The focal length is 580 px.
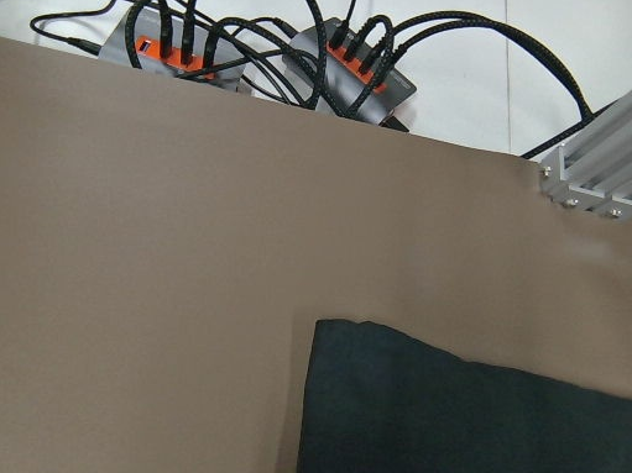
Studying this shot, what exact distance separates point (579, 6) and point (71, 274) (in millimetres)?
571

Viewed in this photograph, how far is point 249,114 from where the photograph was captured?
36.7 centimetres

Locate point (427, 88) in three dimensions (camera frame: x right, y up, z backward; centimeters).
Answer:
(10.0, 13.3, -51.2)

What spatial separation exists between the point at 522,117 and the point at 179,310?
0.372 m

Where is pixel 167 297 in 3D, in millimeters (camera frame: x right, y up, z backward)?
(-79, -32, -312)

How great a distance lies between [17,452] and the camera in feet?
0.883

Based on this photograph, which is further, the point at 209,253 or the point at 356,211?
the point at 356,211

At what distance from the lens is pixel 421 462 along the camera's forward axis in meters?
0.306

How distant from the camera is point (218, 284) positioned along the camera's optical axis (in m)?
0.321

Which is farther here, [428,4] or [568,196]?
[428,4]

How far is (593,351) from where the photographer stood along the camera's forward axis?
359 mm

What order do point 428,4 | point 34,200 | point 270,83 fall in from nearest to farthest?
point 34,200 < point 270,83 < point 428,4

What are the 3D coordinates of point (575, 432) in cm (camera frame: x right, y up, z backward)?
(15.1, -11.4, -33.0)

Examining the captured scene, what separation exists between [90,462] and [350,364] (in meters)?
0.136

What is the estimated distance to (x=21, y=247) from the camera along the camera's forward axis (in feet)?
1.001

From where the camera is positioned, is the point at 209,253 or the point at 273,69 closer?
the point at 209,253

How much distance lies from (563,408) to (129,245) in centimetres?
26.5

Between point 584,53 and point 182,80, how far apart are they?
0.425m

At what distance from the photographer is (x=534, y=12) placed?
1.910 feet

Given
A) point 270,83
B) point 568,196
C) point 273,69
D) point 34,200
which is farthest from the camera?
point 270,83

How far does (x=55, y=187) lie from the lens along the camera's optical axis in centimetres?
32.1

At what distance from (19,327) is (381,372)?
0.616 ft

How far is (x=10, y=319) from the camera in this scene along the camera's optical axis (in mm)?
290
